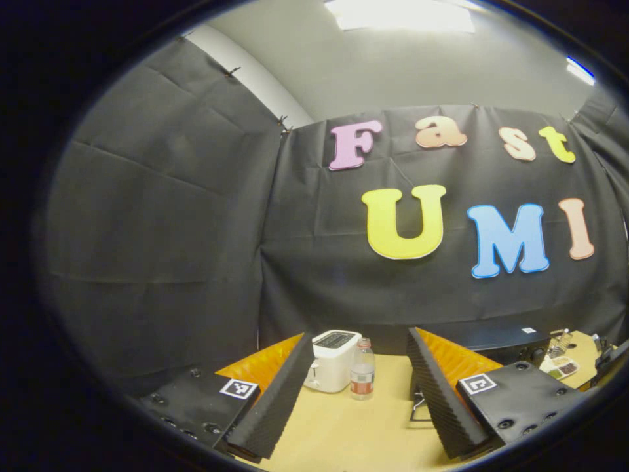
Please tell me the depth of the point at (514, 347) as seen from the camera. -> about 235 millimeters
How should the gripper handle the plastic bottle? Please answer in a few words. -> Grip it gently, keeping it upright.
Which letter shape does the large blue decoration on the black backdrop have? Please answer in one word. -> M
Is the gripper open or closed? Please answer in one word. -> Open
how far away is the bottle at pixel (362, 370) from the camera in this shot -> about 405 millimeters
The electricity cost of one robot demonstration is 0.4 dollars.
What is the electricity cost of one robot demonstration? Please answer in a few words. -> 0.4 dollars
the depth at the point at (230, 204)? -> about 943 millimeters
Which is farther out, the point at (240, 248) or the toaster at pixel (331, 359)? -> the point at (240, 248)
